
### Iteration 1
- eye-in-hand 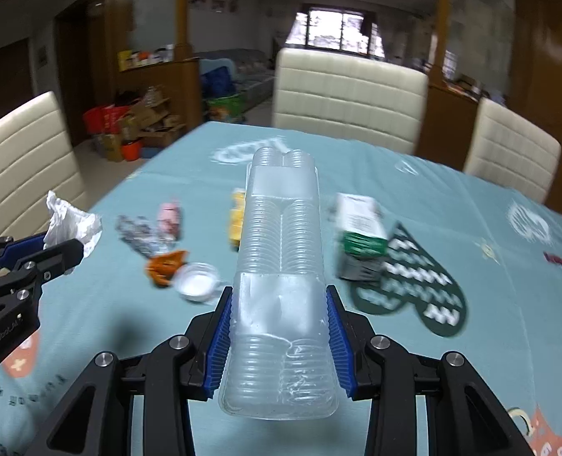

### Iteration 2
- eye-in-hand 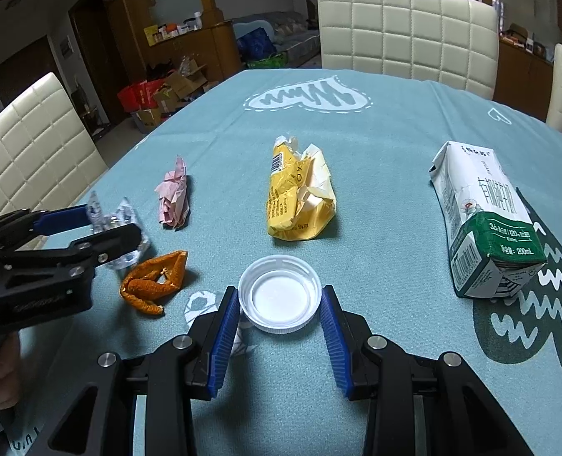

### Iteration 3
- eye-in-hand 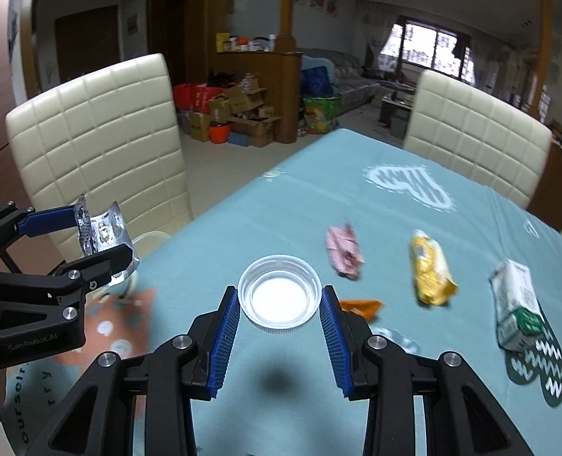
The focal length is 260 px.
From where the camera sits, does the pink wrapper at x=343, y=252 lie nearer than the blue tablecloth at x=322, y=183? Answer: Yes.
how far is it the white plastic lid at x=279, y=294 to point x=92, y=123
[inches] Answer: 20.6 in.
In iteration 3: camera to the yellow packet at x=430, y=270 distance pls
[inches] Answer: 8.8 in.
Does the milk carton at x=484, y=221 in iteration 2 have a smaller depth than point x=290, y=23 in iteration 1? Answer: Yes.
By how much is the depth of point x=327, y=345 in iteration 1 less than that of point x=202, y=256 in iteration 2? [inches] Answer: 2.4 in.
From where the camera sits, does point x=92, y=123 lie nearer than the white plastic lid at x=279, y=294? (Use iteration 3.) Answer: No.
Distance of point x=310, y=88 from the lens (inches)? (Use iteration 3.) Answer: 91.2 in.
